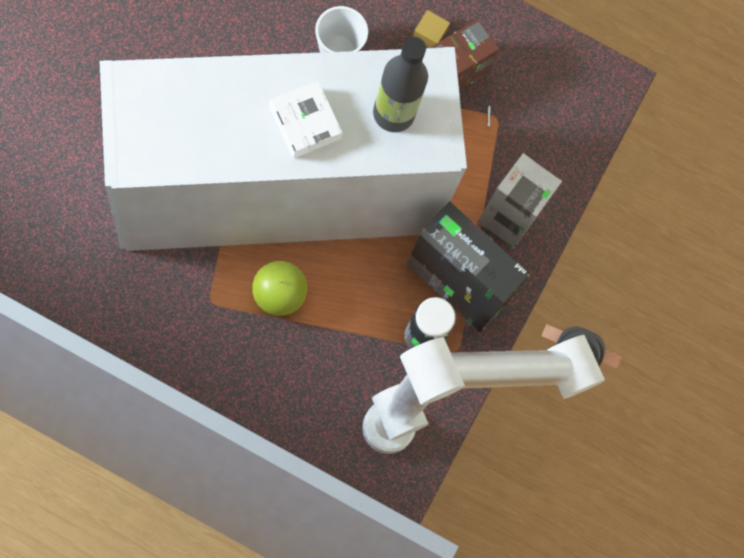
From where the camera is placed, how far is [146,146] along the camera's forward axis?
82.01 inches

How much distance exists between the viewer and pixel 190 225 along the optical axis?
2273 mm

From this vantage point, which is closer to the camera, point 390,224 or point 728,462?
point 390,224

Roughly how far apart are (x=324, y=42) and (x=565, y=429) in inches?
42.91

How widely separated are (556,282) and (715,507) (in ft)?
1.879

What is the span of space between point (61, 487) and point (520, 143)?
47.64 inches

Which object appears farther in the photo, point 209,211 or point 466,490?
point 466,490

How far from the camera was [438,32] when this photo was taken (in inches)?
97.36

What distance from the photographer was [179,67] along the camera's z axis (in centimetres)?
211.6

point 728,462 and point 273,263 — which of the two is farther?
point 728,462

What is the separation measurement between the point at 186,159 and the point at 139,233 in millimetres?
247

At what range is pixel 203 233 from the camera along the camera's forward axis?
91.30 inches

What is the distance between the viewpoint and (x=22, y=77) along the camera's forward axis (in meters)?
2.431

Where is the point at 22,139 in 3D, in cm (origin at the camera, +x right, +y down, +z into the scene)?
(-55.1, -22.0, 240.6)

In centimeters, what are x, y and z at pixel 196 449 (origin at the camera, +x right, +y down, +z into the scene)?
(-23.0, 22.3, 199.4)

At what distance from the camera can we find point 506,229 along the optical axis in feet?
7.822

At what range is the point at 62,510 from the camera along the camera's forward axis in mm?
3035

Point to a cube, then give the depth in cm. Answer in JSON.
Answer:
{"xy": [431, 29], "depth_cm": 247.3}

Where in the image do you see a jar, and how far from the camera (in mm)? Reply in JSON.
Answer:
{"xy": [430, 322], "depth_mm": 2246}
